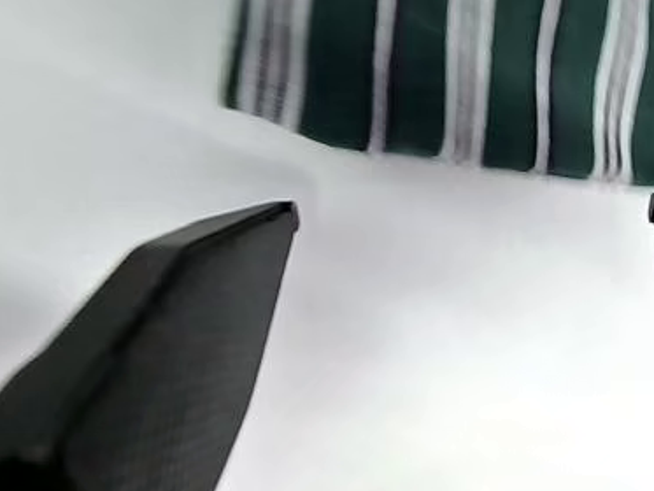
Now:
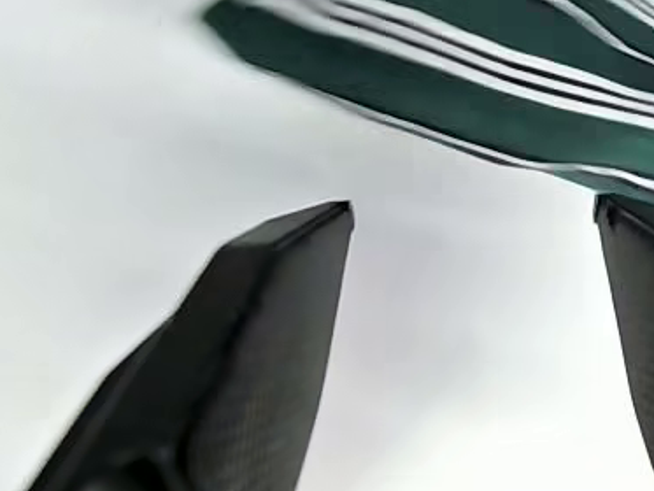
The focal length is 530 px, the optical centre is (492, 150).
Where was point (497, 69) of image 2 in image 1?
moved
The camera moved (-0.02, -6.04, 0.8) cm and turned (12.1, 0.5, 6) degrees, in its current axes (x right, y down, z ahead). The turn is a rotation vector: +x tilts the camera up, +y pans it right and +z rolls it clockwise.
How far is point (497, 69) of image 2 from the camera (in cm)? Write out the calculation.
Same point in image 1: it moved, so can't triangulate
Depth ≈ 16.1 cm
